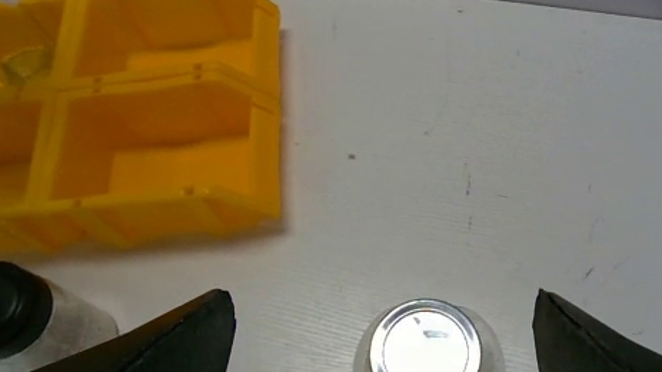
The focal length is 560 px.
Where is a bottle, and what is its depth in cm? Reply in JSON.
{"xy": [10, 316], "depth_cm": 36.0}
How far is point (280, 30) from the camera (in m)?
0.595
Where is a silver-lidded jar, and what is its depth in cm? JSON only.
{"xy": [429, 364], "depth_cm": 33.5}
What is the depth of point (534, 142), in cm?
51.7
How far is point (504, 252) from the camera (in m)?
0.473
